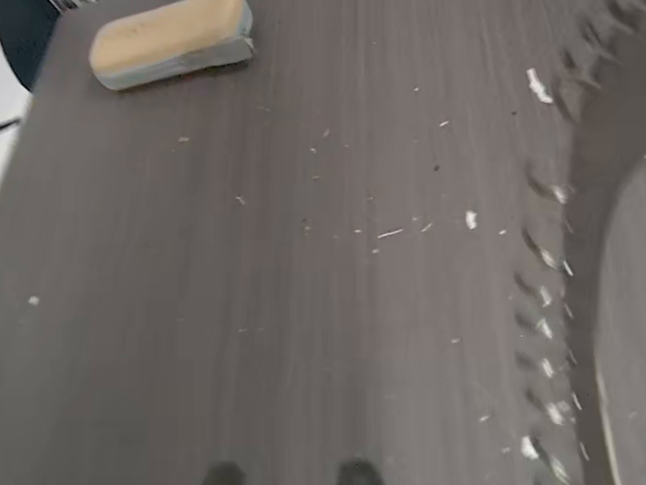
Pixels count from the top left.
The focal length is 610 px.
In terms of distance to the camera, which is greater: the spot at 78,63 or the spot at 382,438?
spot at 78,63

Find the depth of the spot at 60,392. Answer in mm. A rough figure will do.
493

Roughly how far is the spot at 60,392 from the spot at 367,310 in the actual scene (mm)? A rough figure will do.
257

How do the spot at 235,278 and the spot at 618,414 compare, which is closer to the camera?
spot at 618,414

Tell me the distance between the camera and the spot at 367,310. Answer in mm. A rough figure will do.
424

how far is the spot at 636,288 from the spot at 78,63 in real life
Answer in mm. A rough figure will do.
621

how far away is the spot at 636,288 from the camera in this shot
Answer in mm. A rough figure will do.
369

